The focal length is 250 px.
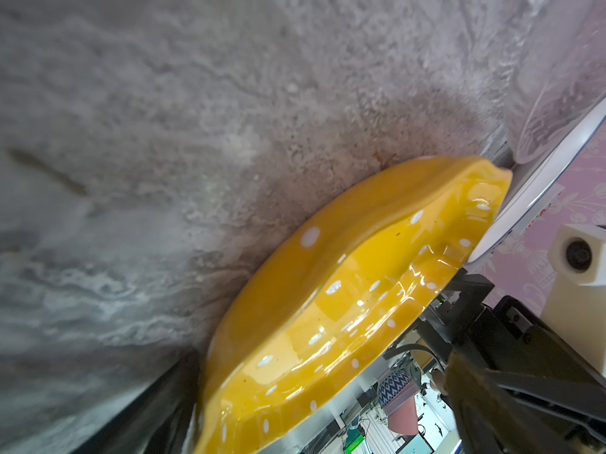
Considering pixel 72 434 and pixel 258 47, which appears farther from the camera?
pixel 72 434

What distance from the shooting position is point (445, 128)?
102mm

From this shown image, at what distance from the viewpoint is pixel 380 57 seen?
6.3cm

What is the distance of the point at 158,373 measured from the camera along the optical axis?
9.5 cm

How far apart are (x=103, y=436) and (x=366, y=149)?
100 millimetres

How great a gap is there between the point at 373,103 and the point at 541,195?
34.2cm

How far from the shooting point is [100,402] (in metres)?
0.086

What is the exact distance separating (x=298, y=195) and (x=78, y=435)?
0.336ft

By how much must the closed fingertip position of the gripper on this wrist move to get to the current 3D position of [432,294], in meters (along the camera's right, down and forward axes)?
(0.074, -0.010, 0.058)

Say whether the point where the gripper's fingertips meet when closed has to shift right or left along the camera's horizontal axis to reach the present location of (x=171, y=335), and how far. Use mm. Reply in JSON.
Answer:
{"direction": "left", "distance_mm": 48}

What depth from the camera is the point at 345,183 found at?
8.7 centimetres

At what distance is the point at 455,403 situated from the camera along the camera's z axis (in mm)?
86

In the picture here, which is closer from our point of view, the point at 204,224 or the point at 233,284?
the point at 204,224

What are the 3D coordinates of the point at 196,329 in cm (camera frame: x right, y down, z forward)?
(-3.6, 3.2, 9.1)

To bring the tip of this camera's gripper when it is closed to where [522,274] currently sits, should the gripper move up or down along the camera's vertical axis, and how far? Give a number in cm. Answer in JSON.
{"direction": "down", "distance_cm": 4.7}

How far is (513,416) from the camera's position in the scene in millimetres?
60

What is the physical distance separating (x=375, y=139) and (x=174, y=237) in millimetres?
64

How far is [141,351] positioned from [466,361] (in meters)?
0.104

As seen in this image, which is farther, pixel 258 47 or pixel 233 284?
pixel 233 284

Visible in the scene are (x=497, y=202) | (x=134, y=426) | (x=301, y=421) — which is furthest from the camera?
(x=301, y=421)

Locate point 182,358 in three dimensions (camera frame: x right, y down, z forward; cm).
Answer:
(-4.2, 4.4, 9.5)

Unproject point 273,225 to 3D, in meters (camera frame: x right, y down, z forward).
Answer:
(-0.009, -0.001, 0.080)

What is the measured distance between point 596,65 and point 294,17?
0.255 meters

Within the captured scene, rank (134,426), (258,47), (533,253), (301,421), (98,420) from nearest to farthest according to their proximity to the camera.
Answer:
(258,47) → (134,426) → (98,420) → (301,421) → (533,253)

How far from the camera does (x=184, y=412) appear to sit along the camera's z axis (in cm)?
9.0

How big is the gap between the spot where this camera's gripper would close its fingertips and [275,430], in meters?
0.062

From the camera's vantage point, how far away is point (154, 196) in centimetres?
5.5
